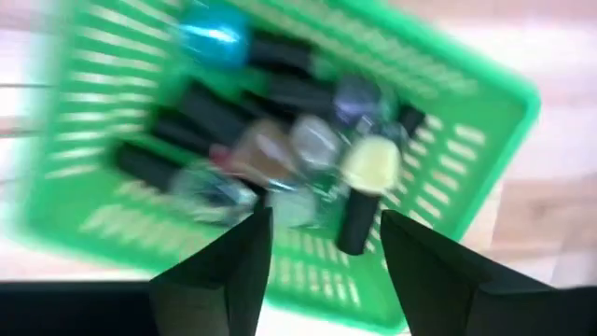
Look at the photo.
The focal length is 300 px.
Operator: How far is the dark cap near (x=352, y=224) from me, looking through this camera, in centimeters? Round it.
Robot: 14 centimeters
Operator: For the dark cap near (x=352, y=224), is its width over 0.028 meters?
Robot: no
